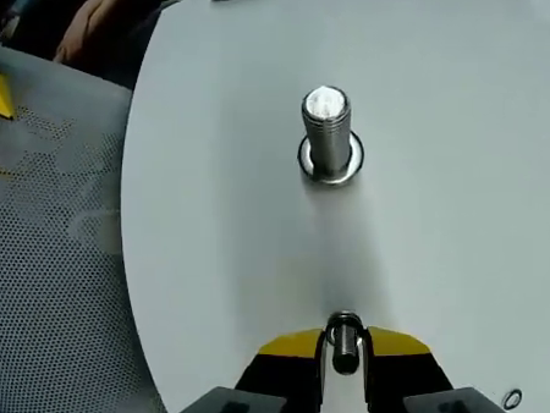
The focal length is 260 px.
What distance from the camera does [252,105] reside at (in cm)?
18.0

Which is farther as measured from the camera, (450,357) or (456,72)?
(456,72)

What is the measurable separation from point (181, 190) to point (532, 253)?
25.0 cm

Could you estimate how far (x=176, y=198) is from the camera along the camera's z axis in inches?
6.98

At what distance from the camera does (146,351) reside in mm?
160

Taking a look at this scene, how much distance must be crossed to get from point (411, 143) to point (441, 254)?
7.3 centimetres

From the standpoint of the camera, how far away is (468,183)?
12.9 cm

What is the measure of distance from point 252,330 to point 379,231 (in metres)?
0.096

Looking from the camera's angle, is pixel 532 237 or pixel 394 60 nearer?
pixel 532 237

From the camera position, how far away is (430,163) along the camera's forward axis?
0.139 m

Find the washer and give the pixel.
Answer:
(345, 318)

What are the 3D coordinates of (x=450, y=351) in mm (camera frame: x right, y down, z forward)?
(100, 88, 110)

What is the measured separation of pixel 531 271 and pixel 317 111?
6.73 inches

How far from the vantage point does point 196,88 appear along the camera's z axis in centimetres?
20.1

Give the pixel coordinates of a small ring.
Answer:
[513,400]

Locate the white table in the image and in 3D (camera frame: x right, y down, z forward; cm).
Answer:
(513, 168), at (16.3, -3.1, 12.2)

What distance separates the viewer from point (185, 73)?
0.211m

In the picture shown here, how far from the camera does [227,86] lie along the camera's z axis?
191 millimetres

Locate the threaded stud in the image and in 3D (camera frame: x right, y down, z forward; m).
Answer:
(324, 126), at (0.018, -0.031, 0.096)

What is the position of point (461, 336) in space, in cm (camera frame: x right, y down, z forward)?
(10.7, 7.9, 11.0)

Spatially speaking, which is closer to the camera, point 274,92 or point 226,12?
point 274,92
